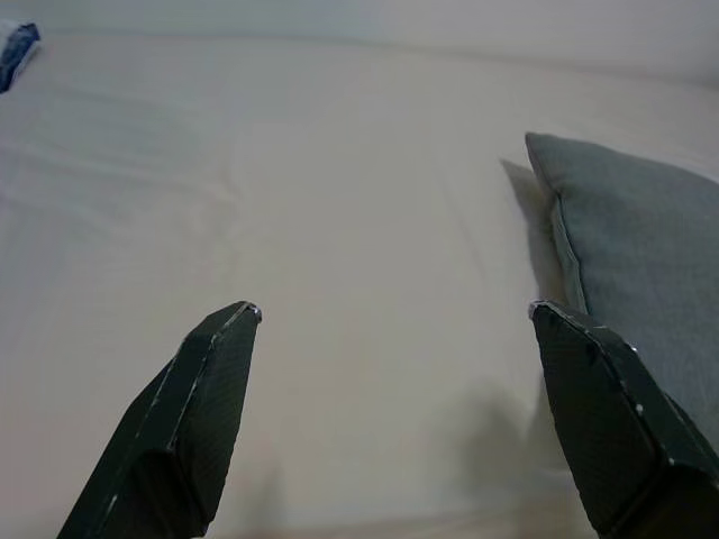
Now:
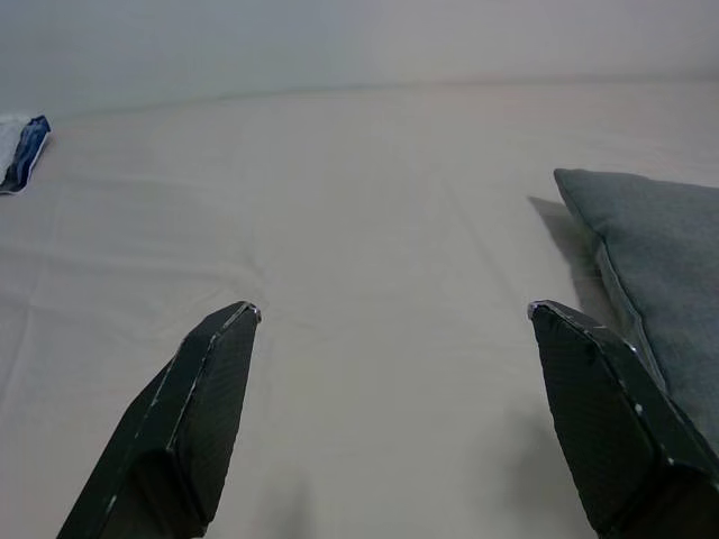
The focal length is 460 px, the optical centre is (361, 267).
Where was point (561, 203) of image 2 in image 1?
[528, 167]
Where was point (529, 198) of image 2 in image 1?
[501, 160]
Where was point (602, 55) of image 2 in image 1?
[593, 43]
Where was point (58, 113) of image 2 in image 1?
[49, 25]
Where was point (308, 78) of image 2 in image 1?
[306, 25]
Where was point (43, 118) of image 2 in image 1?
[33, 26]
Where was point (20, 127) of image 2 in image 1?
[9, 32]
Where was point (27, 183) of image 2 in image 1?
[11, 87]
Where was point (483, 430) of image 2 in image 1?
[424, 346]
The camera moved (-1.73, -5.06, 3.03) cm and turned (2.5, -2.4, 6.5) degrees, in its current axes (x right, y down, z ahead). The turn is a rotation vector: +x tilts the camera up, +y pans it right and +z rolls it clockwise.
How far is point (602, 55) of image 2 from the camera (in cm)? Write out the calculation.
In image 1: (593, 43)
Lens distortion: small
Without the rotation = (593, 43) rotated by (-2.5, 2.4, -6.5) degrees = (586, 37)
Disparity in y = 37 - 55 = -18 px
Pixels from centre = 37 - 267 = -230 px
Depth = (focal length · move down - pixels from centre · move ahead) / disparity = (460 · (-5.06) - (-230) · 3.03) / (-18) = (-2327.6 - (-696.9)) / (-18) = -1630.7 / (-18) = 90.6 cm
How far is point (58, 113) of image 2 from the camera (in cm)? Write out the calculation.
In image 1: (49, 25)
Lens distortion: small
Without the rotation = (49, 25) rotated by (-2.5, 2.4, -6.5) degrees = (59, 90)
Disparity in y = 90 - 113 = -23 px
Pixels from centre = 90 - 267 = -177 px
Depth = (focal length · move down - pixels from centre · move ahead) / disparity = (460 · (-5.06) - (-177) · 3.03) / (-23) = (-2327.6 - (-536.31)) / (-23) = -1791.29 / (-23) = 77.9 cm
